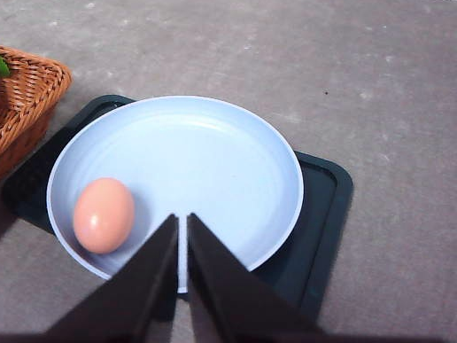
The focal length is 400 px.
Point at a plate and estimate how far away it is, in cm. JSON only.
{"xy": [188, 154], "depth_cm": 36.3}
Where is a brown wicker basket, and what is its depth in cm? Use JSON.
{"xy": [30, 85], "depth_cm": 39.9}
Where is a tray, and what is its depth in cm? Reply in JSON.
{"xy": [298, 269], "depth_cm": 28.4}
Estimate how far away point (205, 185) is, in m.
0.338
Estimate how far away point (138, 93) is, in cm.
44.8
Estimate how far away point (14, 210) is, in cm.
32.7
